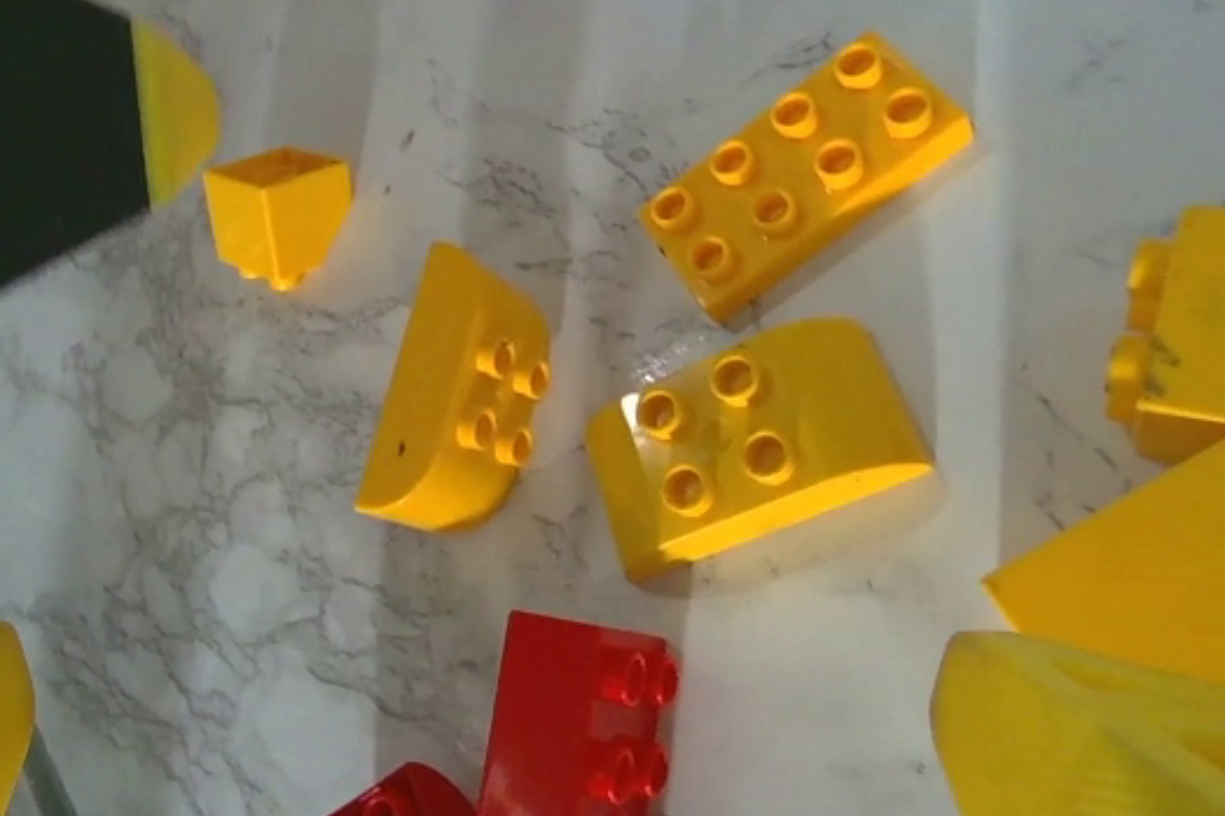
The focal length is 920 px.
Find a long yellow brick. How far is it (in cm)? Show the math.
Position in the image: (803, 174)
Endpoints: (674, 264), (929, 79)
Apparent size = √((929 - 674)² + (264 - 79)²) = 315 px
Physical size ≈ 6.3 cm
Depth = focal length × physical size / apparent size = 920 × 6.3 / 315 = 18.4 cm
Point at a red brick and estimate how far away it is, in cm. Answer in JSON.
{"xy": [576, 763], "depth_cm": 15.4}
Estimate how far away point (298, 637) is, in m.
0.236
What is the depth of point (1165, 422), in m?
0.130
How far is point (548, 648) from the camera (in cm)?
16.5
